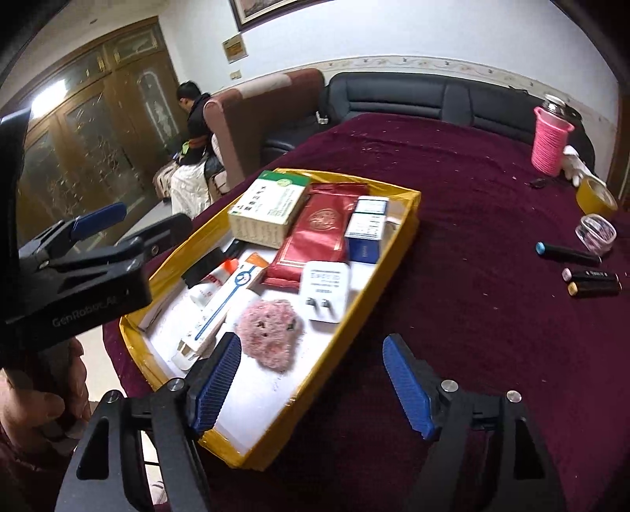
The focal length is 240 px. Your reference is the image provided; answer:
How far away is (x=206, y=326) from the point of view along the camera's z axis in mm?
207

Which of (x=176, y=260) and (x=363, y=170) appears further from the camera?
(x=363, y=170)

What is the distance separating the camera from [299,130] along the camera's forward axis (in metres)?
1.32

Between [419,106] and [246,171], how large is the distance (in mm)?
1123

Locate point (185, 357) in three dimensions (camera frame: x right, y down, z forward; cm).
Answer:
(-12.1, 8.2, 20.0)

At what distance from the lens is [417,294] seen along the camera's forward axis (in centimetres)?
21.0

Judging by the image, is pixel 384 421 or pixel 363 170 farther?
pixel 363 170

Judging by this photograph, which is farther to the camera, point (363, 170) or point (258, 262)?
point (363, 170)

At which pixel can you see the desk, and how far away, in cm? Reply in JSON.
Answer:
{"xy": [452, 189], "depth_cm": 30.6}

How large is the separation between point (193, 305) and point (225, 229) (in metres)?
0.12

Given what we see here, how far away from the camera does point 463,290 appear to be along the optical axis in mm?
201

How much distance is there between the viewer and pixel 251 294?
20.9cm

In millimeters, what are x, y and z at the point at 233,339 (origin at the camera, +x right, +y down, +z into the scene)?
(-36, 31, 105)

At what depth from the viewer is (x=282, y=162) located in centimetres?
45.7

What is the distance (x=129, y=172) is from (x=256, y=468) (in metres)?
3.23

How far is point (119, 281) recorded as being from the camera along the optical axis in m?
0.07

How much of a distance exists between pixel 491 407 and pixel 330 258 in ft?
0.63

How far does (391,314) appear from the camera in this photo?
20.3cm
